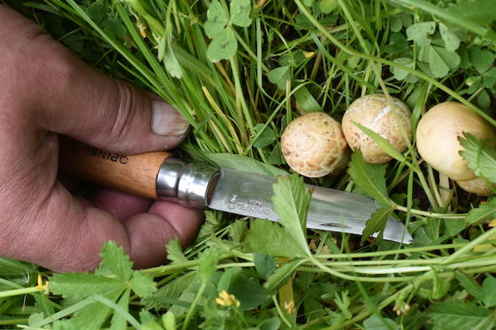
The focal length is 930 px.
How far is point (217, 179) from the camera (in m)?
0.429
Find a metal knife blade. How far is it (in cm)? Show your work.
Position in the image: (319, 206)
Opposite edges: (213, 187), (410, 234)
Apparent span = √((410 − 213)² + (234 − 187)²) = 203 px
Real span ≈ 8.7 cm
Distance = focal length × real span ÷ apparent span = 930 × 8.7 ÷ 203 = 39.9 cm
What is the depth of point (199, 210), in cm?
44.5
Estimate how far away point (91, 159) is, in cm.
44.9
